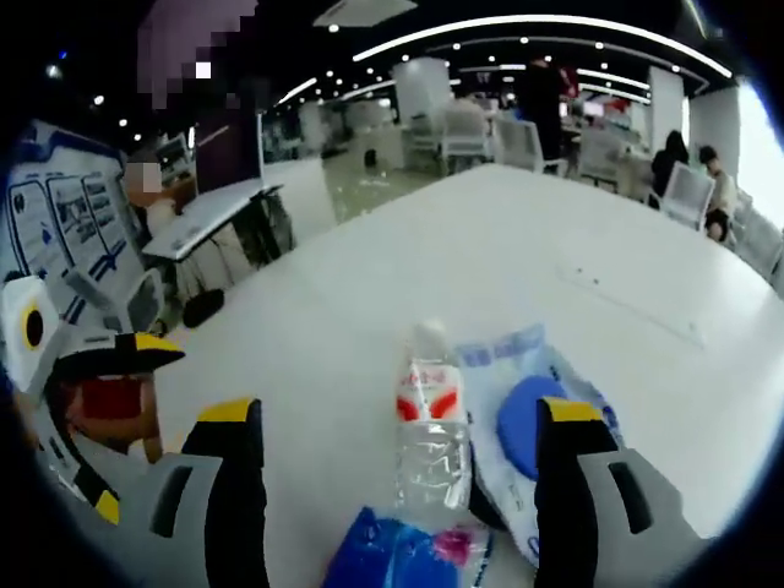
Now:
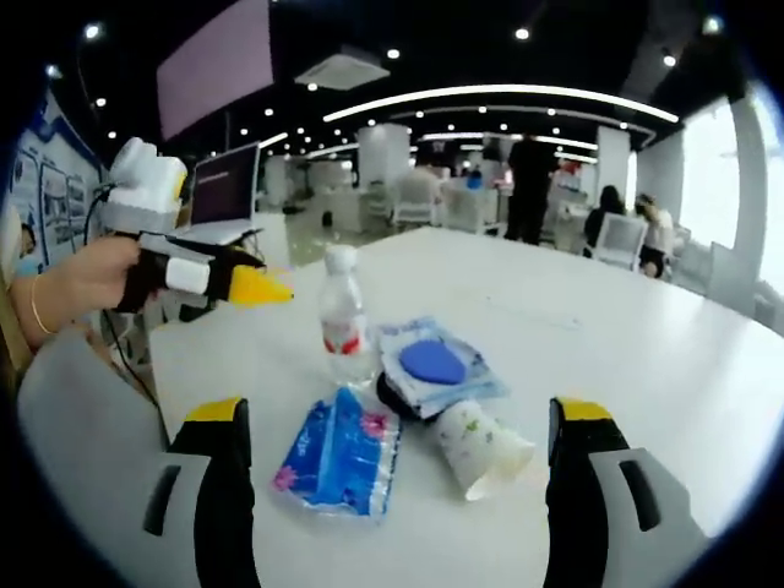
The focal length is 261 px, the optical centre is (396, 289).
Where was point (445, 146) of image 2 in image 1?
[490, 76]
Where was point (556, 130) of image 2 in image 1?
[605, 65]
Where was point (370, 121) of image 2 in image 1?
[404, 57]
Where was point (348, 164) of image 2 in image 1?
[386, 102]
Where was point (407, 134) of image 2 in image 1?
[445, 67]
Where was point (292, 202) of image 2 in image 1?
[331, 145]
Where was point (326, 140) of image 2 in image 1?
[359, 80]
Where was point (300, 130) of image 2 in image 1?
[329, 73]
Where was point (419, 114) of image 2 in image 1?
[456, 46]
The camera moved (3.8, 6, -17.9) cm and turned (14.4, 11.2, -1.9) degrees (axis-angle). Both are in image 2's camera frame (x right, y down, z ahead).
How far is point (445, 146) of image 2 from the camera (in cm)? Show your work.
Same point in image 1: (490, 76)
Lens distortion: too large to triangulate
Estimated depth ≈ 303.9 cm
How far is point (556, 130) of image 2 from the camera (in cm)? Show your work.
Same point in image 1: (605, 65)
Lens distortion: too large to triangulate
Estimated depth ≈ 406.3 cm
